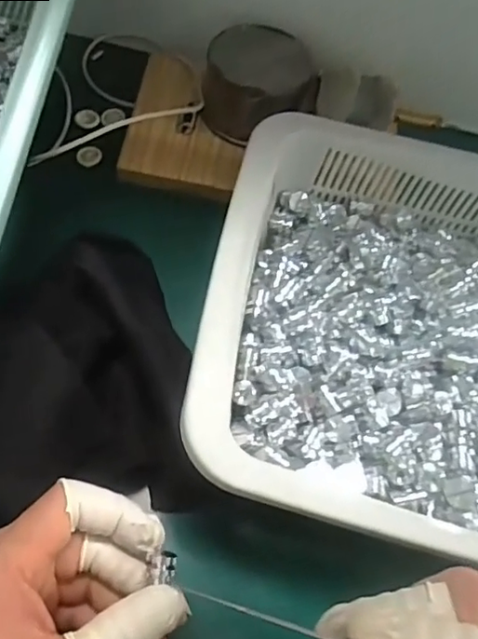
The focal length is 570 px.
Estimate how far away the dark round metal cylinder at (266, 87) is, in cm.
43.4
